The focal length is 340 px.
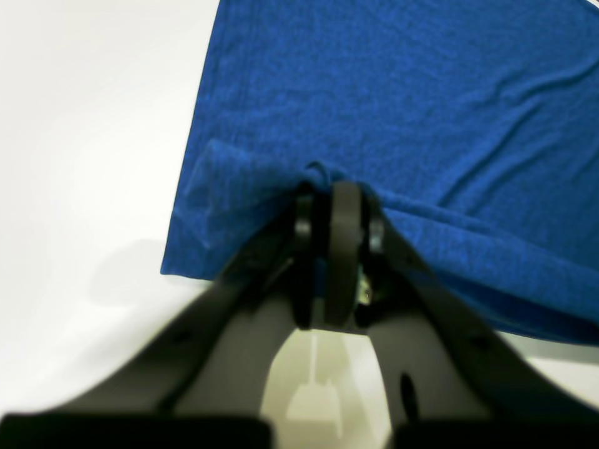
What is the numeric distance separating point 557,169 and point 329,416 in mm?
298

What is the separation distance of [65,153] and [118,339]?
0.319 ft

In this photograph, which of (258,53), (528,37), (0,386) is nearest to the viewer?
(0,386)

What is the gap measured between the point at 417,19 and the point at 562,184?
20.2 centimetres

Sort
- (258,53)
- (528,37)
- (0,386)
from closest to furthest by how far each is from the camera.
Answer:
1. (0,386)
2. (258,53)
3. (528,37)

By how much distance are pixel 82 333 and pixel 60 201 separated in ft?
0.214

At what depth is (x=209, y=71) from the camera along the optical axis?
21.7 cm

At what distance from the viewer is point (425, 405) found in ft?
0.218

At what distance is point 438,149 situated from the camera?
0.257 metres

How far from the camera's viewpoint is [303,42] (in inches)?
9.56

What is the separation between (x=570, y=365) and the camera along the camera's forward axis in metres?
0.242

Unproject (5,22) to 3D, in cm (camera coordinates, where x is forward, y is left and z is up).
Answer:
(19.1, 15.1, 10.5)

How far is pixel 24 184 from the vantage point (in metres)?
0.177

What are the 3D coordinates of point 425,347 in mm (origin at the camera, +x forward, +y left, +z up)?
(66, -26, -25)

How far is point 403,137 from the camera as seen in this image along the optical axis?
0.250m

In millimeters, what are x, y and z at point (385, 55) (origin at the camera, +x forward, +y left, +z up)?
(263, -69, 133)

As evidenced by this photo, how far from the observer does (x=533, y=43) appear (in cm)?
32.8

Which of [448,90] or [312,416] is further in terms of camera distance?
[448,90]

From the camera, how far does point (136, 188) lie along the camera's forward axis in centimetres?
19.0

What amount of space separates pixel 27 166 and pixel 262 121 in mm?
122

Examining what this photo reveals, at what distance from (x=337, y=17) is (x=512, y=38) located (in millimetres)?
196

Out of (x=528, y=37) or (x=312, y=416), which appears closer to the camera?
(x=312, y=416)

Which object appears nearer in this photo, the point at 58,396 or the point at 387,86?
the point at 58,396
